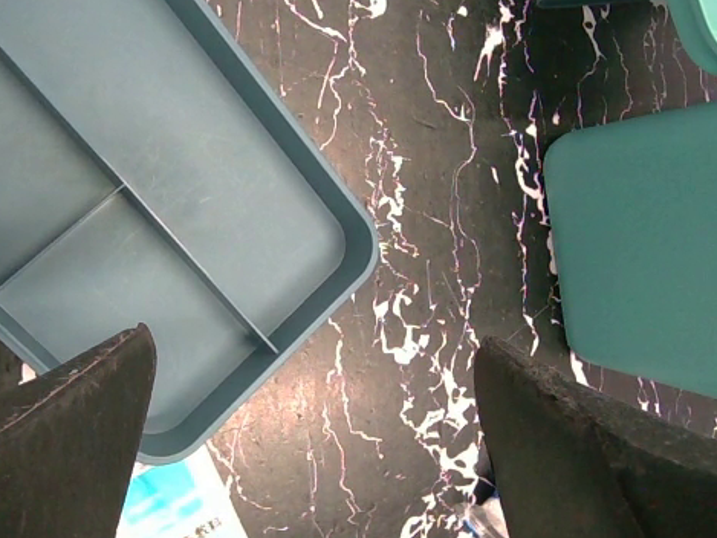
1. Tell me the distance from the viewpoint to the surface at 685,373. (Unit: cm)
31.8 centimetres
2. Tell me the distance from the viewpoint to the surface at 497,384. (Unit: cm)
13.1 centimetres
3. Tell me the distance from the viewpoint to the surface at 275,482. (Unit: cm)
31.1 centimetres
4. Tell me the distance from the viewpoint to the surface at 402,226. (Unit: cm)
33.6 centimetres
